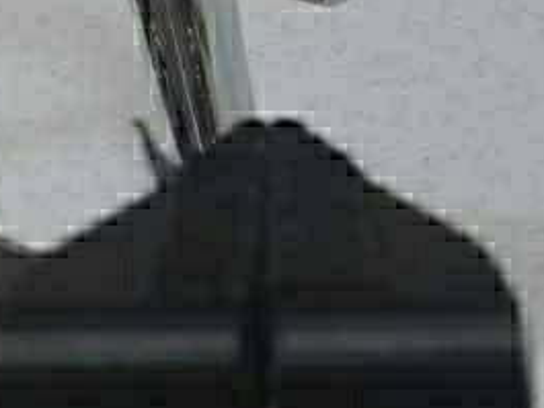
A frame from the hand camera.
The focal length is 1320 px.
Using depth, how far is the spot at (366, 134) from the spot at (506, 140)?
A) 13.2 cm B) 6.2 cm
B

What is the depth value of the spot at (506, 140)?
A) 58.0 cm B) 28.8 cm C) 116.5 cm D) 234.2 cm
A

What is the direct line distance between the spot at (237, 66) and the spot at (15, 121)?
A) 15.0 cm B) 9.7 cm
A

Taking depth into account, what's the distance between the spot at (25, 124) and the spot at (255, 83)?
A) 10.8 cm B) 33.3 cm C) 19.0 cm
A

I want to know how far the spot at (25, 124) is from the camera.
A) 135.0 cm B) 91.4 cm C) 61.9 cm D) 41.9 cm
C

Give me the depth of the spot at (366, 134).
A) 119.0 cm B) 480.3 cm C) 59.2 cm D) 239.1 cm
C

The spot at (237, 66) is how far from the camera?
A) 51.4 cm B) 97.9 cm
A

